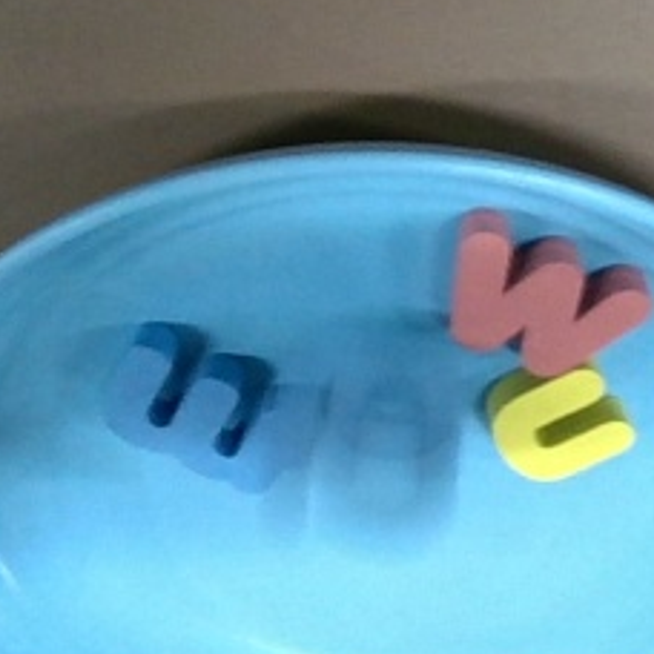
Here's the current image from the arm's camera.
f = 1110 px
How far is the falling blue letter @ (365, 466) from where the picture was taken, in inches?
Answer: approx. 8.8 in
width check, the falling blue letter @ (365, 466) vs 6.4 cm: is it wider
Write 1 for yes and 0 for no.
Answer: 0
